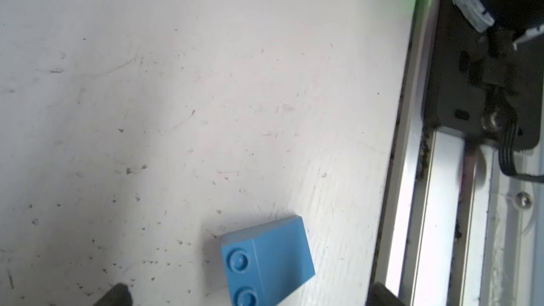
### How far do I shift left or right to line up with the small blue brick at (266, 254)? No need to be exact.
right 1 cm

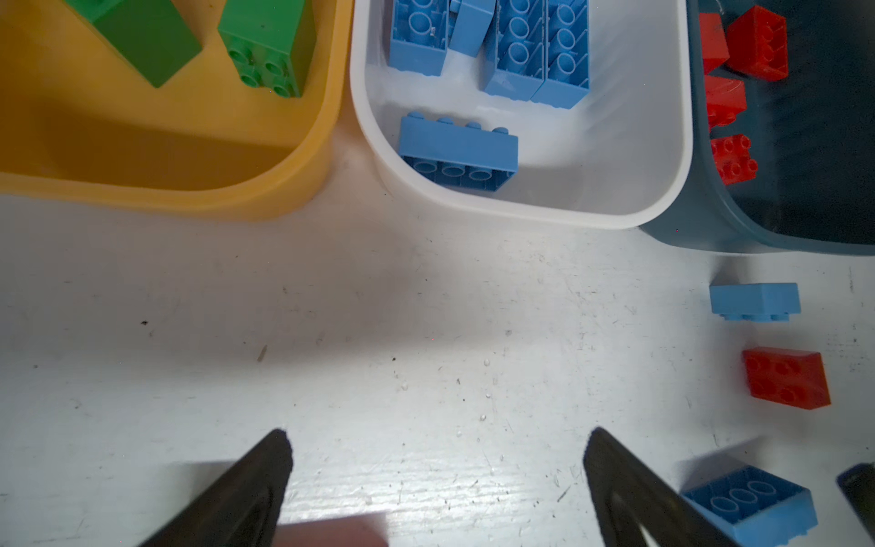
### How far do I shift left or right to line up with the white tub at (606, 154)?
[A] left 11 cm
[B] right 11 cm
[B]

